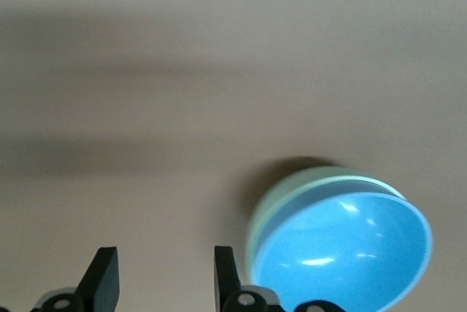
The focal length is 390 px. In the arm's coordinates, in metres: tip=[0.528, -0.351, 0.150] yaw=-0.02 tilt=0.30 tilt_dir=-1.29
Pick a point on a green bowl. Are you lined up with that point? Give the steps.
Green bowl: at (273, 210)
Going straight down, the gripper lands at: (159, 125)
Offset right in the picture: about 0.082 m
Offset up in the picture: about -0.054 m
Picture right, in the arm's axes = (cos(yaw), sin(yaw)) = (cos(-0.02), sin(-0.02)) = (1.000, -0.020)
Picture up, in the arm's axes = (-sin(yaw), cos(yaw)) = (0.020, 1.000)
Move = offset right * picture right + offset up * picture up = 0.082 * (1.000, -0.020) + (-0.054) * (0.020, 1.000) = (0.081, -0.056) m
New position = tip + move = (0.528, -0.351) + (0.081, -0.056) = (0.609, -0.407) m
Length of the move = sqrt(0.081^2 + (-0.056)^2) = 0.098 m
Lined up (within 0.02 m)? 0.098 >= 0.02, so no
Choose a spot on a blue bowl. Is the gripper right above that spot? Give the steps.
Blue bowl: at (342, 255)
Going straight down, the gripper lands at: (159, 125)
Offset right in the picture: about 0.151 m
Offset up in the picture: about -0.117 m
Picture right, in the arm's axes = (cos(yaw), sin(yaw)) = (cos(-0.02), sin(-0.02)) = (1.000, -0.020)
Picture up, in the arm's axes = (-sin(yaw), cos(yaw)) = (0.020, 1.000)
Move = offset right * picture right + offset up * picture up = 0.151 * (1.000, -0.020) + (-0.117) * (0.020, 1.000) = (0.149, -0.120) m
New position = tip + move = (0.528, -0.351) + (0.149, -0.120) = (0.677, -0.471) m
Length of the move = sqrt(0.149^2 + (-0.120)^2) = 0.191 m
Lined up (within 0.02 m)? 0.191 >= 0.02, so no
